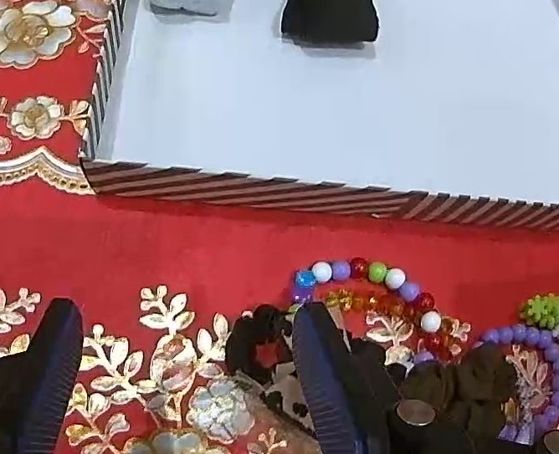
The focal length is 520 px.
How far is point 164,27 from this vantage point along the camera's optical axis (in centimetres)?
27.8

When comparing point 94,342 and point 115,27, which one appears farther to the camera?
point 115,27

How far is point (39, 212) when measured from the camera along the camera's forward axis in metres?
0.231

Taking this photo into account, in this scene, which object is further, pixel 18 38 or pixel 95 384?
pixel 18 38

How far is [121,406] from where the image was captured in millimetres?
207

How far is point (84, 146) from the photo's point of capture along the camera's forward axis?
205 millimetres

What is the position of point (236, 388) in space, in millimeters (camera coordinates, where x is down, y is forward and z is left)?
(71, 218, 17)

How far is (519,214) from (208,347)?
16.7 cm

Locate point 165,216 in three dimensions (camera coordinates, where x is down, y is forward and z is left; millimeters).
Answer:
(-5, 241, 54)

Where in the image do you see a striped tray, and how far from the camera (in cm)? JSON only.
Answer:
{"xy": [360, 200], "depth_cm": 23.0}

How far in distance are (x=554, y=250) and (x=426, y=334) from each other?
106 millimetres

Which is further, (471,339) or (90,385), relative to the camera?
(471,339)

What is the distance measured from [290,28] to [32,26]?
156mm

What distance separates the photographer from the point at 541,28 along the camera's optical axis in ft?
1.100

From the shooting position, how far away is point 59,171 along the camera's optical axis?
9.46 inches

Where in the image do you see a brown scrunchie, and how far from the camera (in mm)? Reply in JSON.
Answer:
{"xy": [464, 386], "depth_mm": 199}

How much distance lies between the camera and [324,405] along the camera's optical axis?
0.321ft

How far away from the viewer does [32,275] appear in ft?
0.721

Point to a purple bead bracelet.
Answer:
[540,357]

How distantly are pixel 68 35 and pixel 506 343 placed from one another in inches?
11.71

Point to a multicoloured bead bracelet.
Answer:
(377,272)
